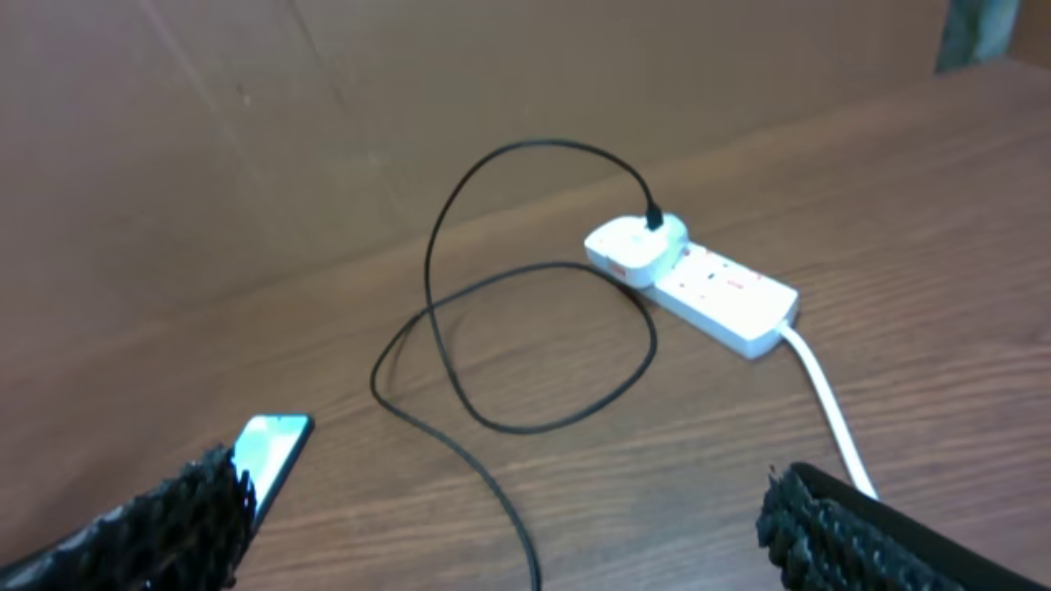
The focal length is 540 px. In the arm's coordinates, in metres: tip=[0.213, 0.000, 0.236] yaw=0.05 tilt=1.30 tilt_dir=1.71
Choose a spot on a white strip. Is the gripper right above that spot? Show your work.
White strip: at (841, 432)
Where the gripper would land: below the picture
Gap right in the picture ≈ 0.134 m
Gap up in the picture ≈ 0.143 m
Picture right, in the arm's axes = (cos(yaw), sin(yaw)) = (cos(0.05), sin(0.05)) = (0.999, 0.050)
Picture up, in the arm's axes = (-sin(yaw), cos(yaw)) = (-0.050, 0.999)
Move = gap right × picture right + gap up × picture up = 0.134 × (0.999, 0.050) + 0.143 × (-0.050, 0.999) = (0.127, 0.150) m
Goal = tip + move = (0.213, 0.000) + (0.127, 0.150) = (0.340, 0.150) m
Length of the move = √(0.127² + 0.150²) = 0.197 m
Lined up (within 0.02 m)? 0.197 ≥ 0.02, so no
